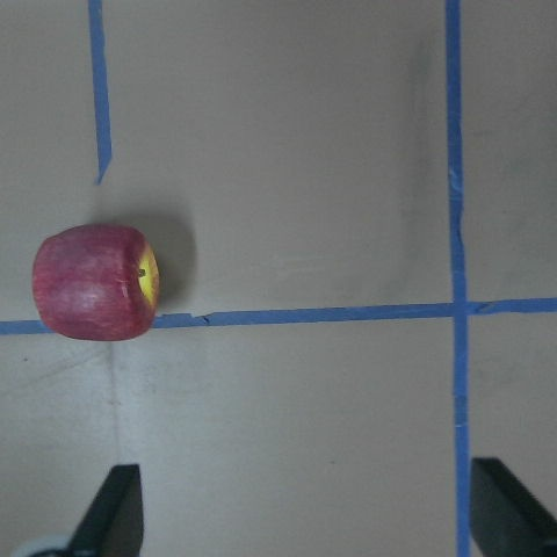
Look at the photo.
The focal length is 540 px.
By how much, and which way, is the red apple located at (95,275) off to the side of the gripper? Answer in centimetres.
11.1 cm left, approximately.

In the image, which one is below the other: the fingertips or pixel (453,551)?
In the image, pixel (453,551) is below the fingertips.

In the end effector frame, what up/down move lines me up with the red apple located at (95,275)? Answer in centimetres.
Looks like 4.1 cm up.

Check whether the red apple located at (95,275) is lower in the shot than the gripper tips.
No.

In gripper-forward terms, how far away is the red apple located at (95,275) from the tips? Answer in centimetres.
About 16.4 cm.

